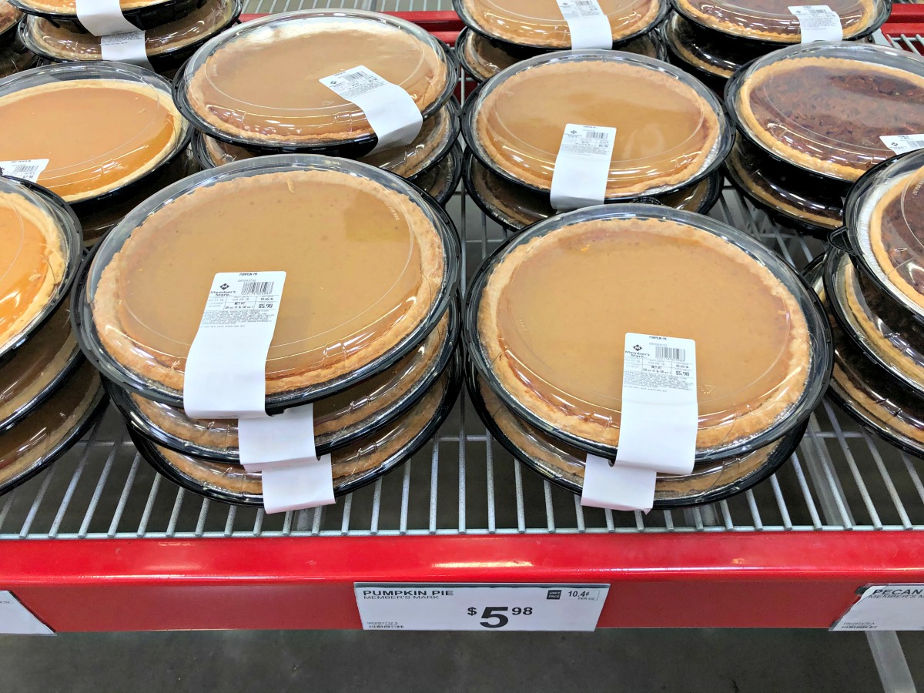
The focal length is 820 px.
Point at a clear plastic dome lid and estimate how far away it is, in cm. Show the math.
Position in the image: (272, 226)
Edges: (78, 299), (456, 249)
Size in the image = sqrt((456 - 78)**2 + (299 - 249)**2) = 381 px
Physical size ~ 33.5 cm
Distance = focal length * physical size / size in the image = 820 * 33.5 / 381 = 72.1 cm
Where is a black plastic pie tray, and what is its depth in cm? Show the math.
Position in the image: (660, 497)
Edges: (490, 433), (771, 475)
Size in the image = sqrt((771 - 490)**2 + (475 - 433)**2) = 284 px
Physical size ~ 24.5 cm
Distance = focal length * physical size / size in the image = 820 * 24.5 / 284 = 70.7 cm
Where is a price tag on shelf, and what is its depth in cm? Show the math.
Position in the image: (480, 606)
Edges: (357, 604), (601, 606)
Size in the image = sqrt((601 - 357)**2 + (606 - 604)**2) = 244 px
Physical size ~ 21.3 cm
Distance = focal length * physical size / size in the image = 820 * 21.3 / 244 = 71.6 cm
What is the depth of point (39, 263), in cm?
72.4
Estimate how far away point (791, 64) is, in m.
0.988
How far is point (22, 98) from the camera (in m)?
0.953
